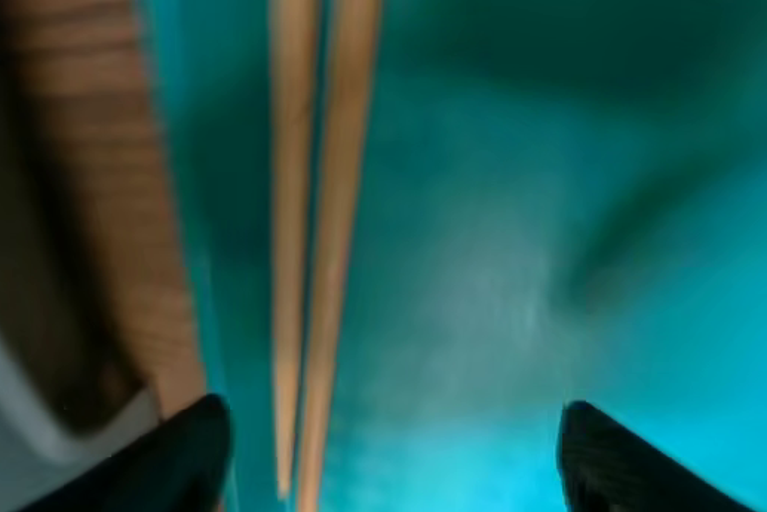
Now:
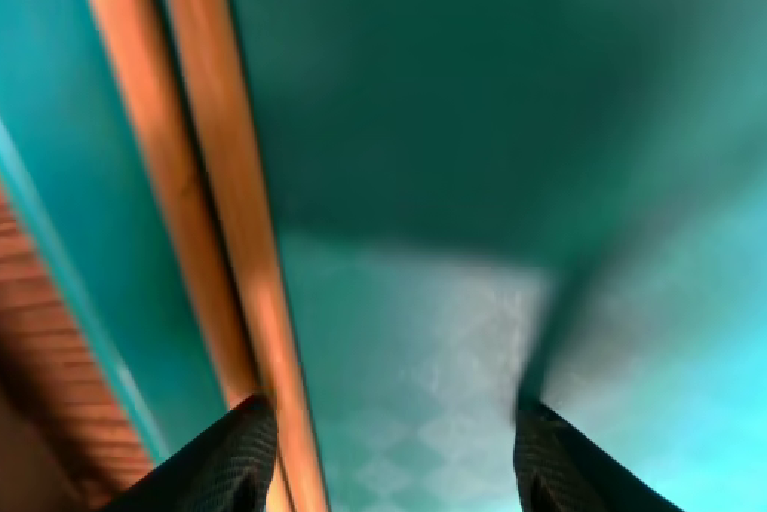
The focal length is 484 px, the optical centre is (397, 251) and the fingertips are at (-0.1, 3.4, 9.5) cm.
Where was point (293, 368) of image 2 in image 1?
[341, 283]
